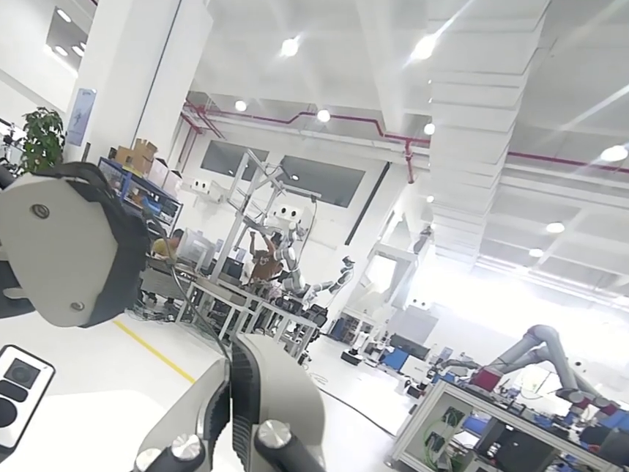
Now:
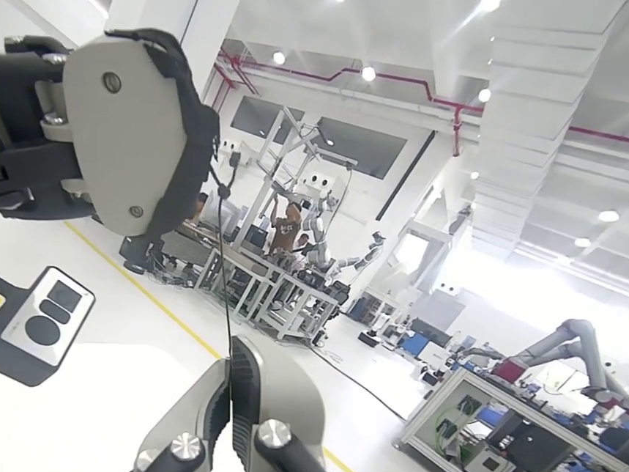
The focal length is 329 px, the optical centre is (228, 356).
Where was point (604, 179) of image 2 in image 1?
[546, 196]
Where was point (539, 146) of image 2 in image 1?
[484, 170]
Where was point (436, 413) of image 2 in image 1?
[422, 426]
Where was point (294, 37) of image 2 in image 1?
[253, 87]
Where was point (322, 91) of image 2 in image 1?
[283, 133]
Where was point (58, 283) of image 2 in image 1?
[16, 361]
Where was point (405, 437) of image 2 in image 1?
[396, 453]
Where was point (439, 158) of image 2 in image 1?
[396, 186]
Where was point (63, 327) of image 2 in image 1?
[20, 405]
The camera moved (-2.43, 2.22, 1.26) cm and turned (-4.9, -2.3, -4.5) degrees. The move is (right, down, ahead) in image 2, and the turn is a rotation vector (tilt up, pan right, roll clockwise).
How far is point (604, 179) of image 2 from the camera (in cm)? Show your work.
In image 1: (546, 196)
Lens distortion: small
Corrected for the turn = (546, 196) rotated by (4.9, 2.3, 4.5) degrees = (602, 181)
Shift in x = 602 - 604 = -2 px, too small to triangulate
Depth by eye ≈ 418.8 cm
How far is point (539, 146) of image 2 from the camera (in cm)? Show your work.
In image 1: (484, 170)
Lens distortion: small
Corrected for the turn = (484, 170) rotated by (4.9, 2.3, 4.5) degrees = (537, 147)
Shift in x = 537 - 539 = -2 px, too small to triangulate
Depth by eye ≈ 397.4 cm
